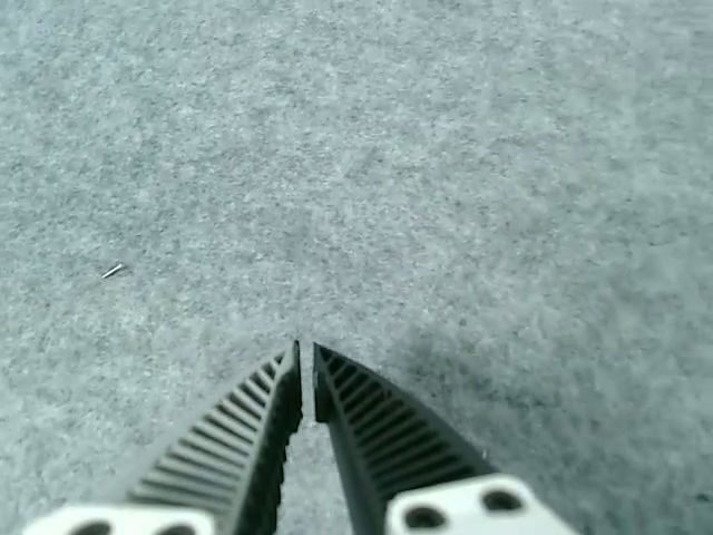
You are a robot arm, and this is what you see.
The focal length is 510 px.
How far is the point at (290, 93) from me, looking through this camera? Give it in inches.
~7.7 in
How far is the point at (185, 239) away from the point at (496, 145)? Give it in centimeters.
~11.7 cm
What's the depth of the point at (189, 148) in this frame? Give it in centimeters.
~19.0 cm
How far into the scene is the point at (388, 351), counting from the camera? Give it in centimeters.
~16.4 cm
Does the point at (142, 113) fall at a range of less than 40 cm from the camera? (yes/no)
yes
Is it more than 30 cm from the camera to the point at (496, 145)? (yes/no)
no
